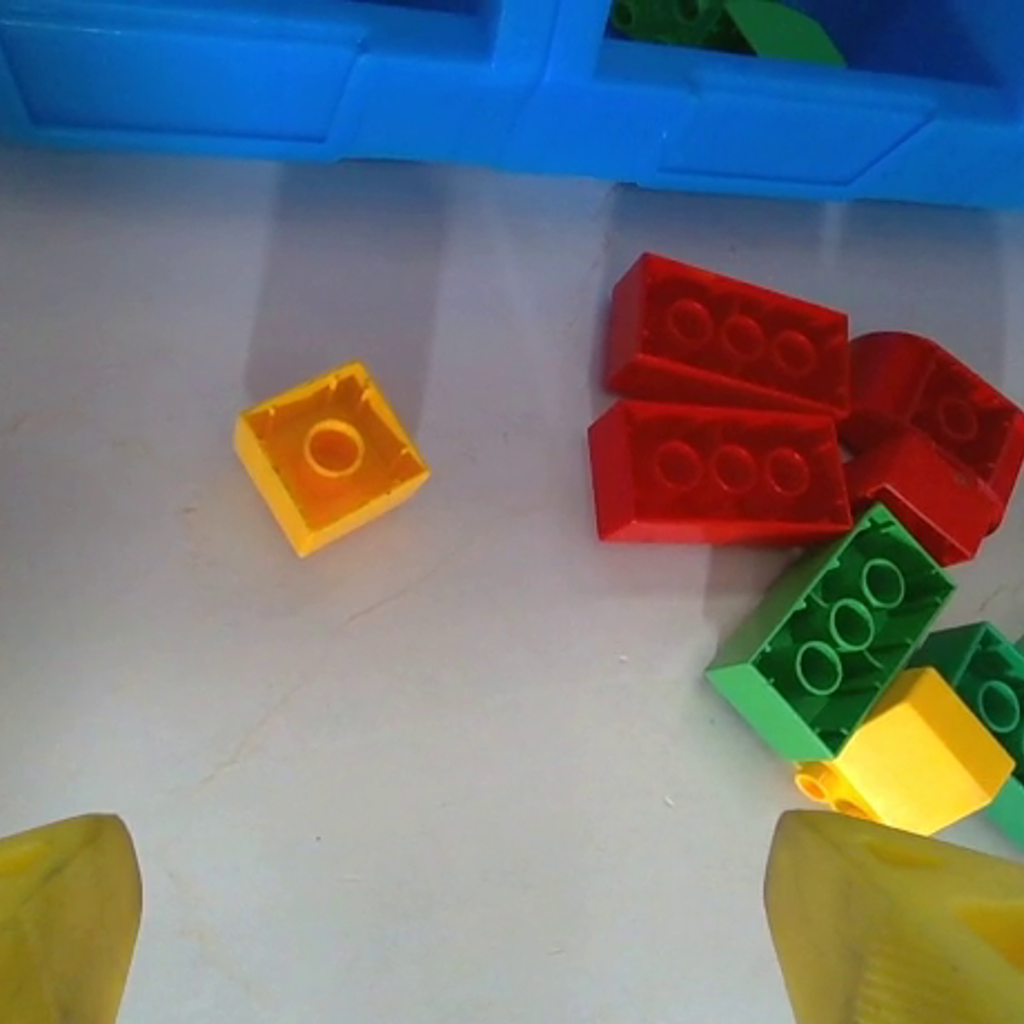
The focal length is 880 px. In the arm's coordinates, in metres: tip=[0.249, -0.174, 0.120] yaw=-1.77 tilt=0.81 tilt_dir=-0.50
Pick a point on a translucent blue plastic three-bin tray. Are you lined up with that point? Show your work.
Translucent blue plastic three-bin tray: at (967, 101)
Where the gripper would land if lowered vertically: (306, 839)
Offset right in the picture ≈ 0.157 m
Offset up in the picture ≈ 0.183 m
Picture right, in the arm's axes = (cos(yaw), sin(yaw)) = (cos(-1.77), sin(-1.77)) = (-0.198, -0.980)
Picture up, in the arm's axes = (-sin(yaw), cos(yaw)) = (0.980, -0.198)
Move = offset right × picture right + offset up × picture up = 0.157 × (-0.198, -0.980) + 0.183 × (0.980, -0.198) = (0.148, -0.190) m
Goal = tip + move = (0.249, -0.174) + (0.148, -0.190) = (0.397, -0.364) m
Length of the move = √(0.148² + (-0.190)²) = 0.241 m
Lined up (within 0.02 m)? 0.241 ≥ 0.02, so no
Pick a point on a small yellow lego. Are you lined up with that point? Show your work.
Small yellow lego: at (330, 457)
Where the gripper would land if lowered vertically: (306, 839)
Offset right in the picture ≈ -0.002 m
Offset up in the picture ≈ 0.079 m
Picture right, in the arm's axes = (cos(yaw), sin(yaw)) = (cos(-1.77), sin(-1.77)) = (-0.198, -0.980)
Picture up, in the arm's axes = (-sin(yaw), cos(yaw)) = (0.980, -0.198)
Move = offset right × picture right + offset up × picture up = -0.002 × (-0.198, -0.980) + 0.079 × (0.980, -0.198) = (0.078, -0.014) m
Goal = tip + move = (0.249, -0.174) + (0.078, -0.014) = (0.327, -0.188) m
Length of the move = √(0.078² + (-0.014)²) = 0.079 m
Lined up (within 0.02 m)? 0.079 ≥ 0.02, so no
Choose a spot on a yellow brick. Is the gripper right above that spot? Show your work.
Yellow brick: at (922, 762)
Where the gripper would land if lowered vertically: (306, 839)
Offset right in the picture ≈ 0.139 m
Offset up in the picture ≈ 0.016 m
Picture right, in the arm's axes = (cos(yaw), sin(yaw)) = (cos(-1.77), sin(-1.77)) = (-0.198, -0.980)
Picture up, in the arm's axes = (-sin(yaw), cos(yaw)) = (0.980, -0.198)
Move = offset right × picture right + offset up × picture up = 0.139 × (-0.198, -0.980) + 0.016 × (0.980, -0.198) = (-0.012, -0.139) m
Goal = tip + move = (0.249, -0.174) + (-0.012, -0.139) = (0.237, -0.313) m
Length of the move = √((-0.012)² + (-0.139)²) = 0.140 m
Lined up (within 0.02 m)? 0.140 ≥ 0.02, so no
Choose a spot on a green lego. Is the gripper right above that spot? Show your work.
Green lego: at (809, 662)
Where the gripper would land if lowered vertically: (306, 839)
Offset right in the picture ≈ 0.119 m
Offset up in the picture ≈ 0.040 m
Picture right, in the arm's axes = (cos(yaw), sin(yaw)) = (cos(-1.77), sin(-1.77)) = (-0.198, -0.980)
Picture up, in the arm's axes = (-sin(yaw), cos(yaw)) = (0.980, -0.198)
Move = offset right × picture right + offset up × picture up = 0.119 × (-0.198, -0.980) + 0.040 × (0.980, -0.198) = (0.016, -0.125) m
Goal = tip + move = (0.249, -0.174) + (0.016, -0.125) = (0.265, -0.299) m
Length of the move = √(0.016² + (-0.125)²) = 0.126 m
Lined up (within 0.02 m)? 0.126 ≥ 0.02, so no
